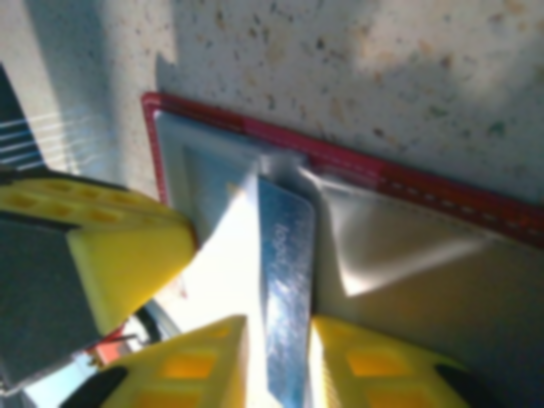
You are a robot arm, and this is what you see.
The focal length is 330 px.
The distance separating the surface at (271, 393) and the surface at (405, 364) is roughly 7 centimetres.
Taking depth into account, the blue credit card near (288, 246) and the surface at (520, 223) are 5 centimetres apart.
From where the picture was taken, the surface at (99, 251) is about 9 centimetres away.
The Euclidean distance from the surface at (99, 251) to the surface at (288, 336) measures 6 centimetres.
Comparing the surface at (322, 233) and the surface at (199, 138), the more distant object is the surface at (199, 138).
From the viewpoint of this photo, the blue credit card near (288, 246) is 9 centimetres away.
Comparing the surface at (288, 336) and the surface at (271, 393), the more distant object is the surface at (271, 393).
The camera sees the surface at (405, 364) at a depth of 6 centimetres.
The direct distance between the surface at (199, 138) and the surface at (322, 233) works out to 5 centimetres.
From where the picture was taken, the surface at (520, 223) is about 5 centimetres away.
